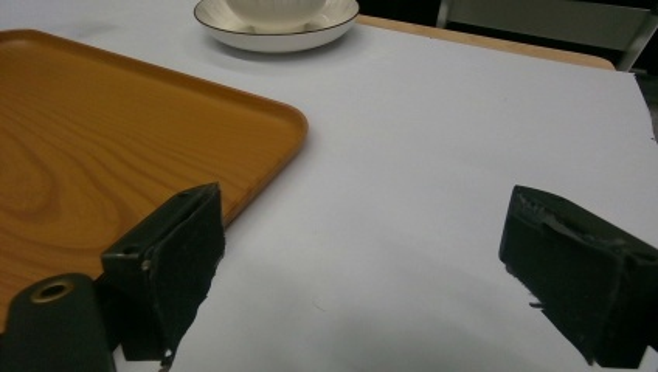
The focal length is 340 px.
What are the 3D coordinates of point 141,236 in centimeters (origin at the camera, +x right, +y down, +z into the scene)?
(-3.6, 1.0, 6.5)

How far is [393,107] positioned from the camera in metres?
0.279

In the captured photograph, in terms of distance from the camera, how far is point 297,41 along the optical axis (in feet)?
1.037

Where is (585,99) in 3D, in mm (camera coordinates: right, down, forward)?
(225, -75, 292)

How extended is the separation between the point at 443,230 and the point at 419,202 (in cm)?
2.3

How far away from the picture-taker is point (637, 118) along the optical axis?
0.272 metres

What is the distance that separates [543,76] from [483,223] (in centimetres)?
22.0

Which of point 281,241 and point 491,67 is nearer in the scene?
point 281,241

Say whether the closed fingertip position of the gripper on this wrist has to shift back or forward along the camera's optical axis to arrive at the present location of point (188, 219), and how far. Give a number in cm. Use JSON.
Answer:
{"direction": "back", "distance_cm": 3.9}

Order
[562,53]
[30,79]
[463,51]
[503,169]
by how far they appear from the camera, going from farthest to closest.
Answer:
1. [562,53]
2. [463,51]
3. [30,79]
4. [503,169]

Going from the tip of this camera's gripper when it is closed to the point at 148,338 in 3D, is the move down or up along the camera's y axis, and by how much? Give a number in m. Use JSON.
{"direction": "down", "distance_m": 0.023}

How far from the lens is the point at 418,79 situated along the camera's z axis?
1.030 ft

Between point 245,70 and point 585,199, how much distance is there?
29.1 cm

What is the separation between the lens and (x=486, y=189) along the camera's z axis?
210 millimetres

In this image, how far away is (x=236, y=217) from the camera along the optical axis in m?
0.190

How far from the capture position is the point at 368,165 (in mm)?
226

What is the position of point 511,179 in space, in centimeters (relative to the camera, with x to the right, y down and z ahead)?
(11.9, -0.4, 21.8)

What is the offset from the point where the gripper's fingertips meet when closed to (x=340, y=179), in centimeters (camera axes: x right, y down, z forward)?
(-0.1, -1.1, 10.3)

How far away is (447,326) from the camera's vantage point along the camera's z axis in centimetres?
14.7

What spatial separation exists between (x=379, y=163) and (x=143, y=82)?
0.730 feet

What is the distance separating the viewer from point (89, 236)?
17.8 centimetres

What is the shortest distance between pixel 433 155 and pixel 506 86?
13.8 centimetres

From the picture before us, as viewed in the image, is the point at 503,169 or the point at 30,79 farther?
the point at 30,79

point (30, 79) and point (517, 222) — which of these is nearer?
point (517, 222)

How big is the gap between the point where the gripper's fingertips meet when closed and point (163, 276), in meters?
0.064

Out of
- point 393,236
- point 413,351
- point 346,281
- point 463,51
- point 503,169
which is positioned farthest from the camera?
point 463,51

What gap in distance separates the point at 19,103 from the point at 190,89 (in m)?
0.136
